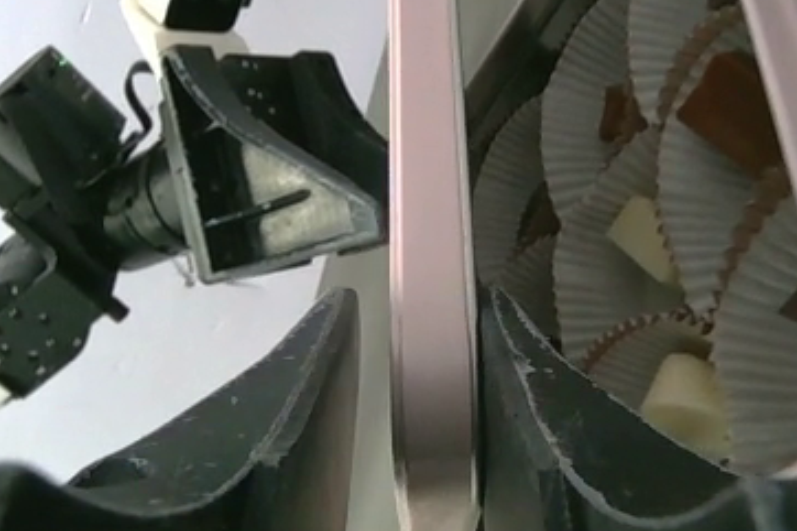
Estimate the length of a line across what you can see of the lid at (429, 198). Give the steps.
Real size ≈ 1.3 cm
Edges: (390, 199), (469, 198)
Apparent size = √((469 − 390)² + (199 − 198)²) = 79 px
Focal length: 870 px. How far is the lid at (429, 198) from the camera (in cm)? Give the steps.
Distance = focal length × real size ÷ apparent size = 870 × 1.3 ÷ 79 = 14.3 cm
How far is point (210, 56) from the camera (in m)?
0.366
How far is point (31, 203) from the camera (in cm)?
41.8
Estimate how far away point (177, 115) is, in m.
0.350
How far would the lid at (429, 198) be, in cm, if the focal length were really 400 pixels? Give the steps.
Distance = focal length × real size ÷ apparent size = 400 × 1.3 ÷ 79 = 6.6 cm
